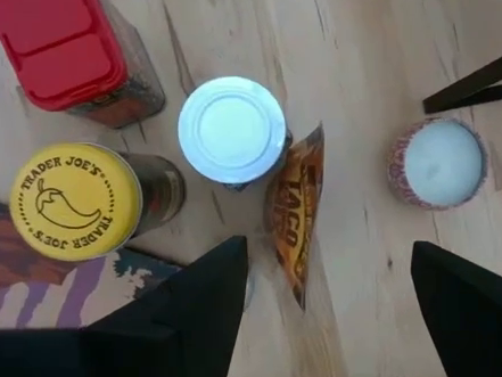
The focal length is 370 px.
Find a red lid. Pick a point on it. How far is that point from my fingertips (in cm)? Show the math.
Where the fingertips would meet: pixel (332, 254), depth ≈ 10.9 cm
Red lid: pixel (49, 19), depth ≈ 16.8 cm
Ahead = object depth − fingertip depth = 16.8 − 10.9 = 5.9 cm
Right of the fingertips ≈ -12.5 cm
Down from the fingertips ≈ -9.8 cm
Distance = √(ahead² + right² + down²) = √(5.9² + (-12.5)² + (-9.8)²) = 16.9 cm
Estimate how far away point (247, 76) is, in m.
0.258
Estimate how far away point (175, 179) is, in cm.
23.7
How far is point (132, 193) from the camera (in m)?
0.154
